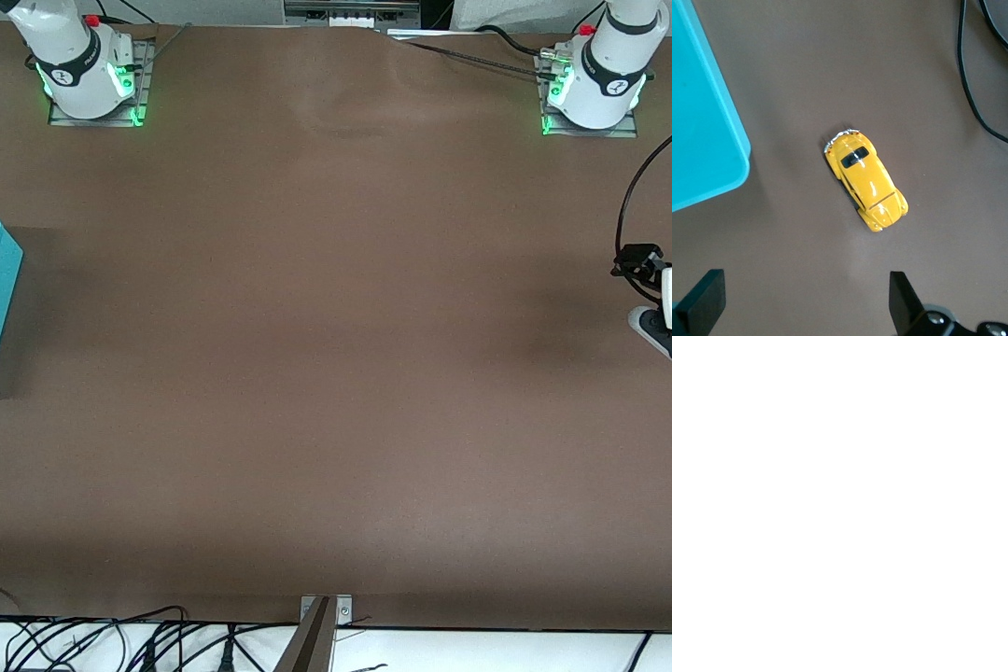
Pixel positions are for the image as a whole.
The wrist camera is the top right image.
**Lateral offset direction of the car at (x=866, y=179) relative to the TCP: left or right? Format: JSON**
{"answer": "right"}

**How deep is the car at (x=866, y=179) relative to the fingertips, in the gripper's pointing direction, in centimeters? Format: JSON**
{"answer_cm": 10.0}

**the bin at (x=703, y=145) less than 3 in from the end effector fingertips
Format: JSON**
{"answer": false}

